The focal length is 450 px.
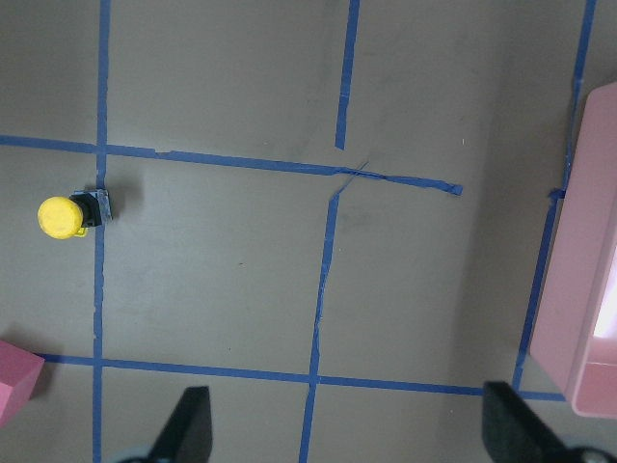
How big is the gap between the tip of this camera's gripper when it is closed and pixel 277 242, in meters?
0.327

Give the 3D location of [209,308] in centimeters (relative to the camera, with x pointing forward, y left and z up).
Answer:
(49.2, 11.0, -8.2)

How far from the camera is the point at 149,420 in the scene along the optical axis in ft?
1.689

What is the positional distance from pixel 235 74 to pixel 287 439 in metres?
0.410

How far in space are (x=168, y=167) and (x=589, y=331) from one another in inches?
17.05

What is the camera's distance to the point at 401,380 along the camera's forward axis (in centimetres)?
51.3

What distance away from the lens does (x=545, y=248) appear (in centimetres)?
48.9

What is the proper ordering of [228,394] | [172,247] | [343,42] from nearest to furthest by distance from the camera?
[343,42] < [172,247] < [228,394]

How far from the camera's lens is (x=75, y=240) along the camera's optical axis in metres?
0.475

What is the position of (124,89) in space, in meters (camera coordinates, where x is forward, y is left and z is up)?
(0.449, 0.185, 0.144)

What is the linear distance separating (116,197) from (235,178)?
0.127 meters

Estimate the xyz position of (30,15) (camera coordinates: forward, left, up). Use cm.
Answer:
(43.4, 27.3, 21.2)

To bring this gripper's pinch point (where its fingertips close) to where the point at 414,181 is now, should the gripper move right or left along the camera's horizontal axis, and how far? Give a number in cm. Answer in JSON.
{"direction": "right", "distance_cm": 9.8}

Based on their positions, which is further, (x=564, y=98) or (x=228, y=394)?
(x=228, y=394)

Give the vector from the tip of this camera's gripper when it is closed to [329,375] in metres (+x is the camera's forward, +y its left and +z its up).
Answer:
(0.350, -0.010, -0.105)

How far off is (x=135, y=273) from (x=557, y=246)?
1.494 ft

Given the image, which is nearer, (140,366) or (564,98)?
(564,98)

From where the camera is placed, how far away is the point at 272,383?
1.673ft

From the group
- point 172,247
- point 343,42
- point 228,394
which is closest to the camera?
point 343,42

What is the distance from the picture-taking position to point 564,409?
1.723 feet

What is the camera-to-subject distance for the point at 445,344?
50.7 cm

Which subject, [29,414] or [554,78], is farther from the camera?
[29,414]

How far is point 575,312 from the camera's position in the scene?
431 mm

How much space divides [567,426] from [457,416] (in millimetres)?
135

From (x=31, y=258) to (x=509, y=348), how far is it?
53.7 cm

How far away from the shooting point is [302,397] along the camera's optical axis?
0.514 m

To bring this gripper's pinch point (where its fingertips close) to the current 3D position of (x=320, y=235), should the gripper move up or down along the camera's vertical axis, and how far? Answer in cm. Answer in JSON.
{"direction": "up", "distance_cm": 5.5}
